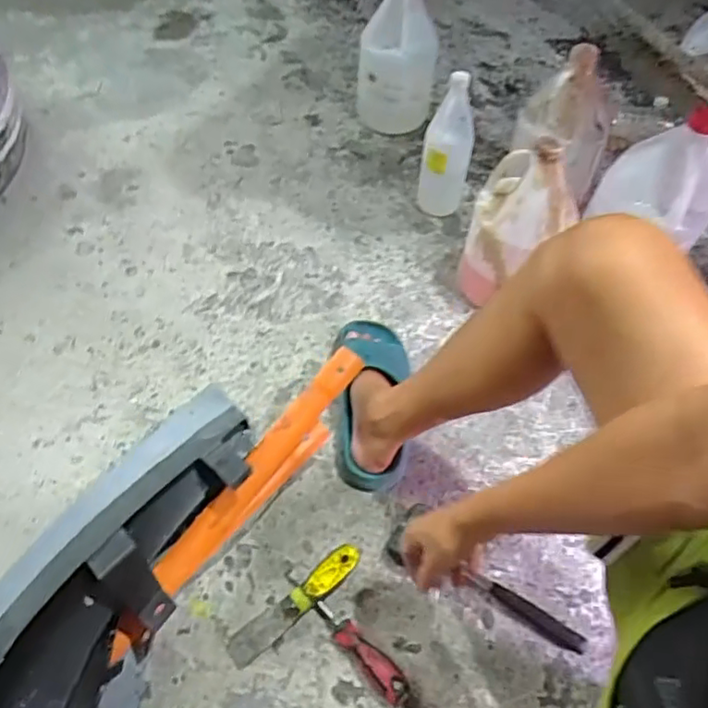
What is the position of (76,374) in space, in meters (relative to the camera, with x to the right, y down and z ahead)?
(-0.425, 0.032, 0.915)

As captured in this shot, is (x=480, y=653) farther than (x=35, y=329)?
No

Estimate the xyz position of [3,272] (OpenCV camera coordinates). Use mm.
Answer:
(-600, -140, 1023)

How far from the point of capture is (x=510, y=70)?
1431 mm

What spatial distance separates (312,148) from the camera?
1.25m

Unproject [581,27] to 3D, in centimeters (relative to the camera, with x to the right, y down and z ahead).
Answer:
(56.4, -80.9, 148.2)

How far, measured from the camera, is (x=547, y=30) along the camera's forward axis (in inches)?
60.80

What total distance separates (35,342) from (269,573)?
531mm

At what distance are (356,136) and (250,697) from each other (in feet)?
3.45

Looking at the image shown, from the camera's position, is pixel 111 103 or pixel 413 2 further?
pixel 111 103

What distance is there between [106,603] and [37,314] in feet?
1.76

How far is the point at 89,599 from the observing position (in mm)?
644

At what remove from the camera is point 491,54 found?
1.47 m

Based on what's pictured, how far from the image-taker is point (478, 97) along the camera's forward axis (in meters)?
1.36

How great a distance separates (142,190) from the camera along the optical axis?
114.9 centimetres

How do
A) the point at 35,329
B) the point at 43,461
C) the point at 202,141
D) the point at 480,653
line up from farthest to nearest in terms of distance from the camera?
the point at 202,141, the point at 35,329, the point at 43,461, the point at 480,653

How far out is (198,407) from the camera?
2.467 feet

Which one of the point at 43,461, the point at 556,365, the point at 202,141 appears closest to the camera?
the point at 556,365

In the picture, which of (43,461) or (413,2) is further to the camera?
(413,2)

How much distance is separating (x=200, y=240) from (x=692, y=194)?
79.9 centimetres

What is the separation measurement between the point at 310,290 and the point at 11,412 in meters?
0.49

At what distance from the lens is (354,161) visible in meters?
1.22

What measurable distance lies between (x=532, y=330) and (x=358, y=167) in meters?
0.76
